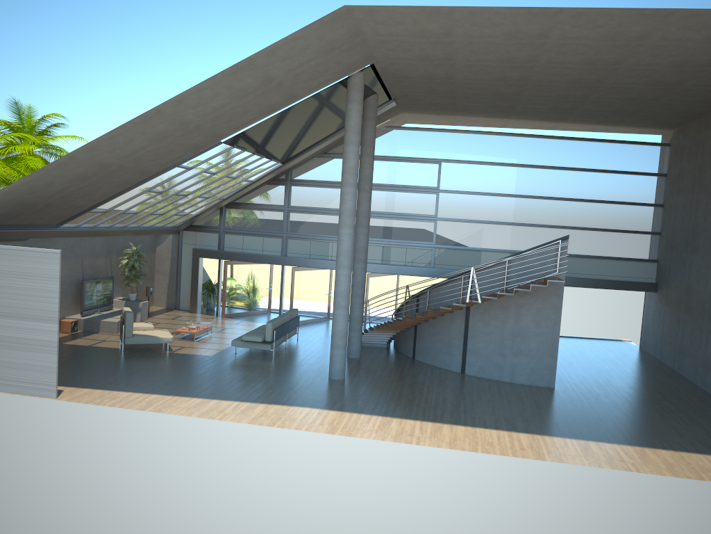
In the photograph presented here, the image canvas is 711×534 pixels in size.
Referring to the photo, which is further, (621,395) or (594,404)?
(621,395)

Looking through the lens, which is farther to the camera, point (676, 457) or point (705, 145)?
point (705, 145)

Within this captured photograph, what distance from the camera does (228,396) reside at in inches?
482

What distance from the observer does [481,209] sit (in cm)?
1976

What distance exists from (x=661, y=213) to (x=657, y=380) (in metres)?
6.25

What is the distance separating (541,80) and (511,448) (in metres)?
8.38

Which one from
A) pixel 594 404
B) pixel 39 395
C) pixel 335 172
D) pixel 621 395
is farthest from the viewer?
pixel 335 172

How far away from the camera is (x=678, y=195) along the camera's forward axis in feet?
60.4

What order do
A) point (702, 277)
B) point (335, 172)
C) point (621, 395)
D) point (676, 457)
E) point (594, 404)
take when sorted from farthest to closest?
point (335, 172) → point (702, 277) → point (621, 395) → point (594, 404) → point (676, 457)

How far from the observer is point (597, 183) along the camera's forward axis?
64.7ft

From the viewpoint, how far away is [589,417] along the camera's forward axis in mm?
12472

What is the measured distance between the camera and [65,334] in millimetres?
16881

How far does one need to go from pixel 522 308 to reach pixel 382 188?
277 inches

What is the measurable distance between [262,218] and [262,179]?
1820 mm

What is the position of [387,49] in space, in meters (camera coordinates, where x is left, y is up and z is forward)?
(-0.64, 4.38, 12.44)

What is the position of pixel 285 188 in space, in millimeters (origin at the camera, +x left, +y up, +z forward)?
(2364, 2643, 20651)

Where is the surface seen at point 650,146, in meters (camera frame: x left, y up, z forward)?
(-9.40, 3.84, 19.64)

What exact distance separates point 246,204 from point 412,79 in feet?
27.5

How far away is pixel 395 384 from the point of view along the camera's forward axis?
46.1 ft

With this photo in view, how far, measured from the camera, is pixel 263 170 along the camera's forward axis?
1872 cm

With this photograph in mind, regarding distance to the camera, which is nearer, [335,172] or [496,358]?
[496,358]

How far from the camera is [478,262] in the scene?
19886 millimetres

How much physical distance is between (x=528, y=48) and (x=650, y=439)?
25.1 feet
